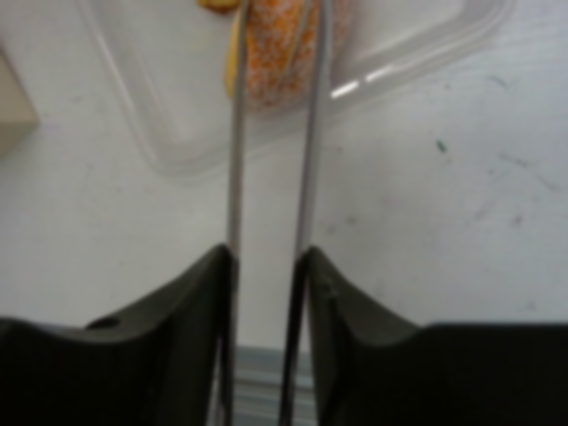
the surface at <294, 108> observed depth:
0.25m
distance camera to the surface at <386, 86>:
0.23m
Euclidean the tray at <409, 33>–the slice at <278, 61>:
0.09m
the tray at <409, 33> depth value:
0.22m
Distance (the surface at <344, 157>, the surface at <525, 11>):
0.12m
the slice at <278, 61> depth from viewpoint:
0.18m
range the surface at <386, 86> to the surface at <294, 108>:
0.06m
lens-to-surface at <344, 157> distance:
0.25m
